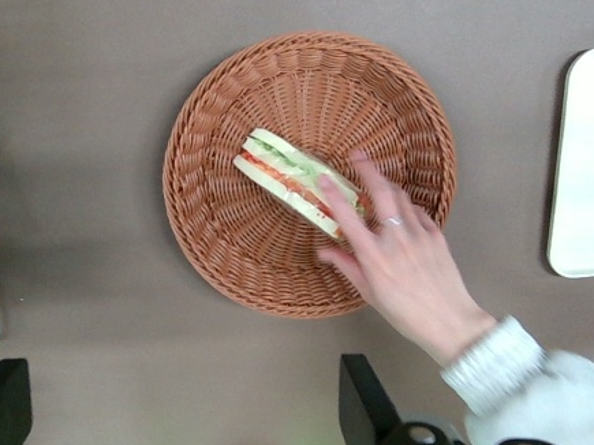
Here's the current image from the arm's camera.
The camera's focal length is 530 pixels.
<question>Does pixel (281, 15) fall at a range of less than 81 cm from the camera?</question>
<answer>yes</answer>
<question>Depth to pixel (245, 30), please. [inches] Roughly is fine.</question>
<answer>about 21 in</answer>
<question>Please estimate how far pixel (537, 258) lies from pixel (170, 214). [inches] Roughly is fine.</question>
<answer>about 17 in</answer>
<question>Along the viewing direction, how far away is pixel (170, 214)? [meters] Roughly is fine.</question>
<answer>about 0.52 m</answer>
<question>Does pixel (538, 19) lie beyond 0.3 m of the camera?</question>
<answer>yes</answer>
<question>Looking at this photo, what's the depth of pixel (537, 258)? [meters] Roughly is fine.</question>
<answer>about 0.66 m</answer>
